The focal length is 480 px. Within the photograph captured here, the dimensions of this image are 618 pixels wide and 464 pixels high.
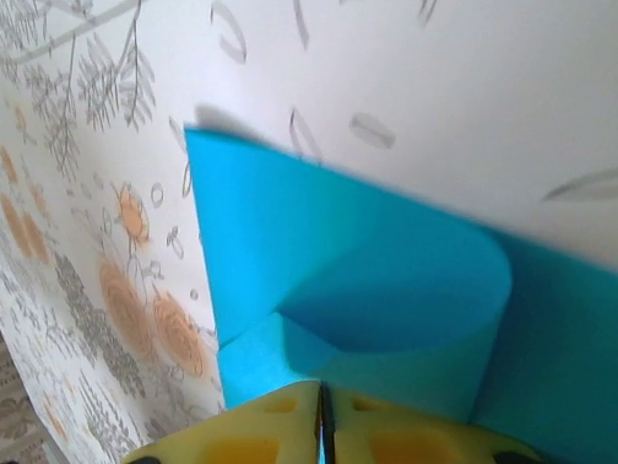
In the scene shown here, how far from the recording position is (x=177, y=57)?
93 mm

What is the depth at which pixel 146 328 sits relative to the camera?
0.551 feet

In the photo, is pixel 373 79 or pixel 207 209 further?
pixel 207 209

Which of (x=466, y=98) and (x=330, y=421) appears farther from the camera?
(x=330, y=421)

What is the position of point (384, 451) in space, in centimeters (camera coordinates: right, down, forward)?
(1.1, 3.2, 7.1)

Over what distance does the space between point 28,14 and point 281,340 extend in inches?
4.95

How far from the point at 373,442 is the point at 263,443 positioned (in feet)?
0.052

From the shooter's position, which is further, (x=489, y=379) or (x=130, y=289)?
(x=130, y=289)

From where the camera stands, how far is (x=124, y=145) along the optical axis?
12.7cm

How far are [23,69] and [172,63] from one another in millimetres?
104

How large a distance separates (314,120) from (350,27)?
1.5 cm

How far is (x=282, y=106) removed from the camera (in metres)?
0.076

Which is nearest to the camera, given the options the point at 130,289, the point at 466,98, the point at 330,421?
the point at 466,98

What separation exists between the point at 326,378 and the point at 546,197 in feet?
0.185

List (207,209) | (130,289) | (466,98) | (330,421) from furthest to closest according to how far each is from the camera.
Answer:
(130,289) → (207,209) → (330,421) → (466,98)

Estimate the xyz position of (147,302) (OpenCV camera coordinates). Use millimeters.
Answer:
(-52, 23, 157)

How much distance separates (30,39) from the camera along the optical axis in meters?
0.150

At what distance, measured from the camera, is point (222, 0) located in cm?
7.7

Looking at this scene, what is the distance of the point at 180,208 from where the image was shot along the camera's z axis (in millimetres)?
115

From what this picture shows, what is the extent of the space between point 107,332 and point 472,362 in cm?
18.4

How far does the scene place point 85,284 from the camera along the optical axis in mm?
210

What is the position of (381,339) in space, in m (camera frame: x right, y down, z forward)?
(0.012, 0.017, 0.078)

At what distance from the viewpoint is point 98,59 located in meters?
0.119
